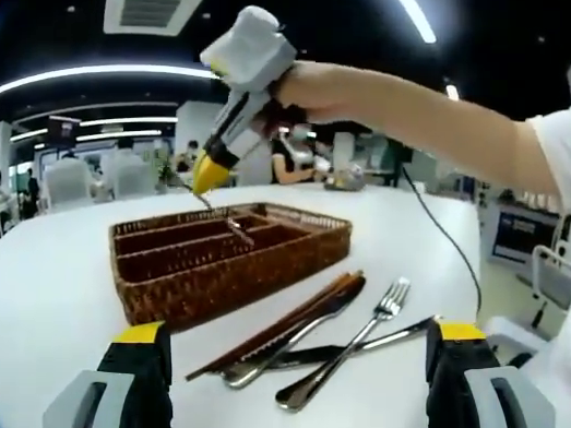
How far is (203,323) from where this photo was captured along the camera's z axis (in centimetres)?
18.5

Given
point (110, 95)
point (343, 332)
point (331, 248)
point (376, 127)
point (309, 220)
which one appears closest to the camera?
point (343, 332)

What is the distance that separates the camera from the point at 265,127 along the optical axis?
8.67 inches

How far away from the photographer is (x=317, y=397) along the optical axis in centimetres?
11.4

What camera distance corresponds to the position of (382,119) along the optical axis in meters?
0.204

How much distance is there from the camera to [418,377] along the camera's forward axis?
11.9 cm

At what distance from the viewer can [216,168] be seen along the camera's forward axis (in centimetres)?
22.9

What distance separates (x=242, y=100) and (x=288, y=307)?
0.212 meters

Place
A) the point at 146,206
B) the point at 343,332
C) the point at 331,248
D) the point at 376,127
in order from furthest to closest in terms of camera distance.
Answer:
the point at 146,206, the point at 331,248, the point at 376,127, the point at 343,332

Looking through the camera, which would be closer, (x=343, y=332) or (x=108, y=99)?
(x=343, y=332)

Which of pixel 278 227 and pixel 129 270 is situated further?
pixel 278 227

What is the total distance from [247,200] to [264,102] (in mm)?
659

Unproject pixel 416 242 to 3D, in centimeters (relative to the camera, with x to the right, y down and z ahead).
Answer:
(27.1, 5.7, 42.3)

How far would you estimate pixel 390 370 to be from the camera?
0.431 ft

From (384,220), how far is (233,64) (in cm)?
57.0

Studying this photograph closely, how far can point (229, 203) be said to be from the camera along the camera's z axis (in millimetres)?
779

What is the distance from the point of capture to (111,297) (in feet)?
0.664

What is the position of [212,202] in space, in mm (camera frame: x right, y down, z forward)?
(-256, -42, 784)

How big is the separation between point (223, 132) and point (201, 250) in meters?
0.146

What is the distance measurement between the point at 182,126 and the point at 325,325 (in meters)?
3.878

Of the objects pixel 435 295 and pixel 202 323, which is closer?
pixel 202 323

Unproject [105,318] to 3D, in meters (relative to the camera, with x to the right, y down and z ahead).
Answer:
(-0.185, 0.103, 0.164)

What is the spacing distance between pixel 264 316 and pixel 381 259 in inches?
8.78
